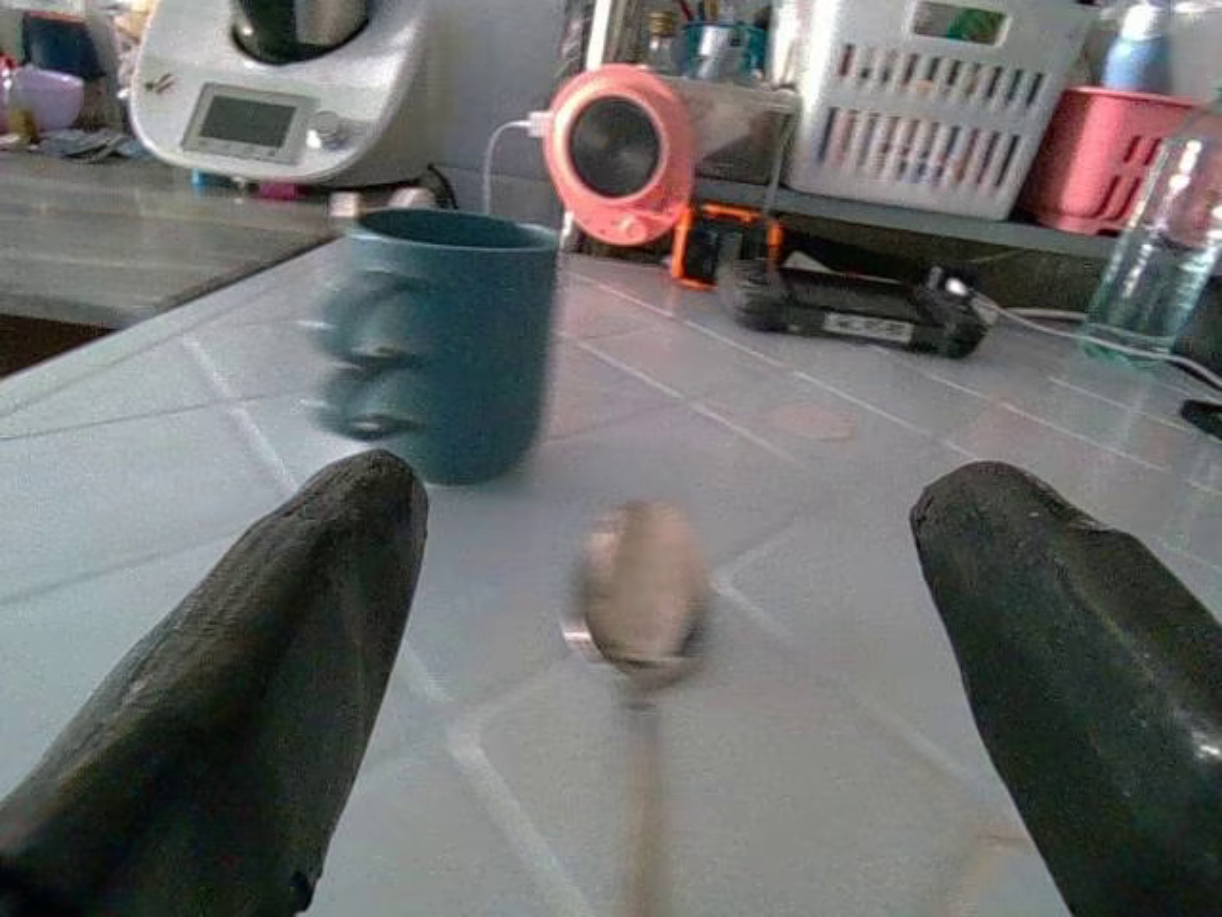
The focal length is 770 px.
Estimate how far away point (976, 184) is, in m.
0.706
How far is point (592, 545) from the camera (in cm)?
26.1
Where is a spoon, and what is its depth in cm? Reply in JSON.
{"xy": [640, 593], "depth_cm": 22.2}
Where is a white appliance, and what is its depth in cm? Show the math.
Position in the image: (287, 86)
Endpoints: (132, 93), (428, 93)
Size in pixels = 428 − 132 = 296 px
Actual size ≈ 30.0 cm
Depth = focal length × actual size ÷ size in pixels = 770 × 30.0 ÷ 296 = 78.0 cm
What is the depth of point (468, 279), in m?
0.248
